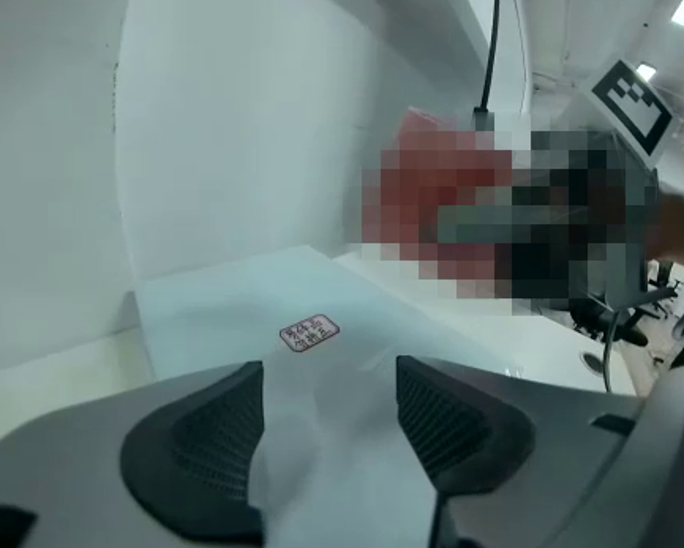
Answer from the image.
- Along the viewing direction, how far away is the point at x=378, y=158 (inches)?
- It's roughly 29 in from the lens.
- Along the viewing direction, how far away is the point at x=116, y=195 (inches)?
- It's roughly 11 in from the lens.
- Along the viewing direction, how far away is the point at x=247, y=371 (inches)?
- It's roughly 3 in from the lens.
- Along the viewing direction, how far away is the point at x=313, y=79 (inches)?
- It's roughly 17 in from the lens.
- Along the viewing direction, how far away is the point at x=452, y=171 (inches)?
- It's roughly 5 in from the lens.
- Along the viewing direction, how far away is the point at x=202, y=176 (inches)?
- It's roughly 14 in from the lens.
